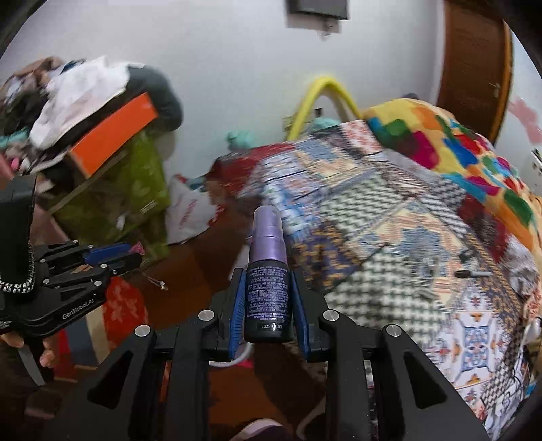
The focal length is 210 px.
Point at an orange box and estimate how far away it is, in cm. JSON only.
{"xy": [106, 138], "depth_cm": 37.6}
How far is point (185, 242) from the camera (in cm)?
99.0
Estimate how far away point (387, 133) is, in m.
0.621
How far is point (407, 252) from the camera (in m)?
0.326
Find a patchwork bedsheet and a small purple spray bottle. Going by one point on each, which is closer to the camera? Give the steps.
Patchwork bedsheet: pixel (368, 216), depth ≈ 39.6 cm
Small purple spray bottle: pixel (268, 310), depth ≈ 9.5 cm
Comparison: 9.5 < 39.6
Closer: small purple spray bottle
